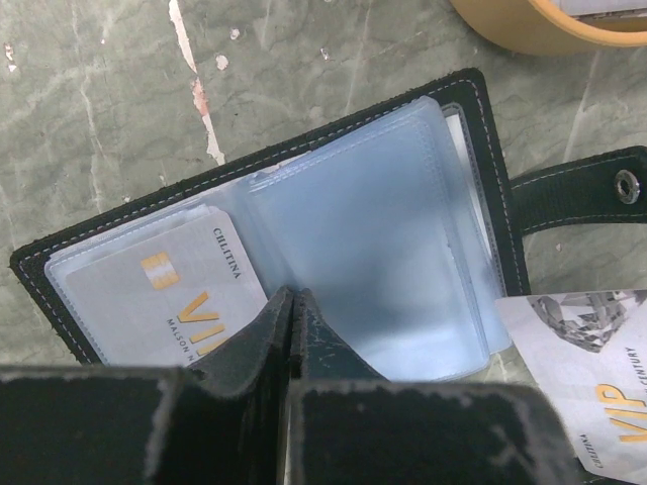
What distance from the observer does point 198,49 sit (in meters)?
0.13

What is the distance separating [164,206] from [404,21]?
0.304ft

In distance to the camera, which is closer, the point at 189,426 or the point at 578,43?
the point at 189,426

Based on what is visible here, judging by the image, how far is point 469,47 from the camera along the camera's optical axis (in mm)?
137

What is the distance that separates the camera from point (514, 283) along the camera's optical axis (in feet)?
0.53

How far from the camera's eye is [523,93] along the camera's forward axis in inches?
5.64

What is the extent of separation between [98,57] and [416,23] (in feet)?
0.31

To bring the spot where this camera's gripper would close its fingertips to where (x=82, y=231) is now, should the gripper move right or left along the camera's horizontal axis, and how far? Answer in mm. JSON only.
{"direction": "left", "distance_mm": 67}

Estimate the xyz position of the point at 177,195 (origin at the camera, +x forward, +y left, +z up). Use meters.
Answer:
(0.136, 0.046, 0.015)

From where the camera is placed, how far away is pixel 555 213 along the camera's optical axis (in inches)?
6.03

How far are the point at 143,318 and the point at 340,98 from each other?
0.309ft

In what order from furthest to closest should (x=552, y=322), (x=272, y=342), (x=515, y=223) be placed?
(x=515, y=223)
(x=552, y=322)
(x=272, y=342)

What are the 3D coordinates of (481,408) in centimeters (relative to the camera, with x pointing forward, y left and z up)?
(3.3, -1.2, -1.2)

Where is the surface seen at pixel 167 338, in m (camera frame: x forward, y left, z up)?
(0.143, 0.052, -0.032)

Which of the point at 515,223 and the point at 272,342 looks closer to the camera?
the point at 272,342

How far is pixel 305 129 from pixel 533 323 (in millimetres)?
92

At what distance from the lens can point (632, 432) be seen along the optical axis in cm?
13.7

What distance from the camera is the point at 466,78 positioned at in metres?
0.14

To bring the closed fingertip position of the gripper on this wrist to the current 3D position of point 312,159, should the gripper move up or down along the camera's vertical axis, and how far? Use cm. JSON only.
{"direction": "up", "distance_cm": 4.4}

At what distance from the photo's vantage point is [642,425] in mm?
133

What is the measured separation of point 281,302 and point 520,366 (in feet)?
0.37

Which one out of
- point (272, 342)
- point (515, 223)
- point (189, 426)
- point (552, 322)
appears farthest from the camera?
point (515, 223)

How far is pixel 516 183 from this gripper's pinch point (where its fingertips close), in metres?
0.09

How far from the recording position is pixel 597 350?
12.6cm

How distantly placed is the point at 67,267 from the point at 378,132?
0.10m

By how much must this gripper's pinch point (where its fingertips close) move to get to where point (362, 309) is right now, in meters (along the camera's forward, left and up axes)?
(0.000, -0.023, -0.004)
